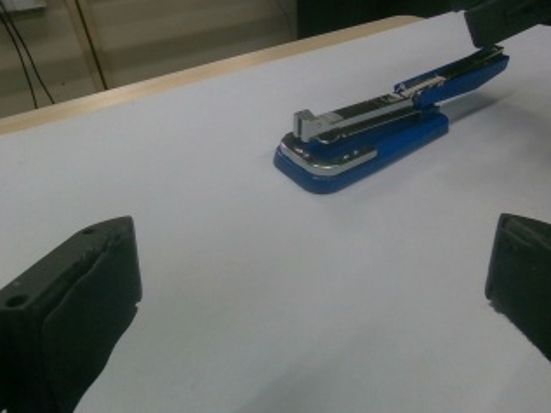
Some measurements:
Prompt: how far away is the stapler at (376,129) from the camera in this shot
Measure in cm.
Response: 25.4 centimetres.

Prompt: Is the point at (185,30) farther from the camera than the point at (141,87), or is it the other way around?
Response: The point at (185,30).

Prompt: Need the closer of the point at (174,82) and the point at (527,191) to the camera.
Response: The point at (527,191).

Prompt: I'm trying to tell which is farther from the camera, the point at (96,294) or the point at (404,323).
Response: The point at (404,323).

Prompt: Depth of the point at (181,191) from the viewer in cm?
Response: 24.1 centimetres.

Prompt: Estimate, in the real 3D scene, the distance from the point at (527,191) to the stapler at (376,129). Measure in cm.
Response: 9.9 centimetres.

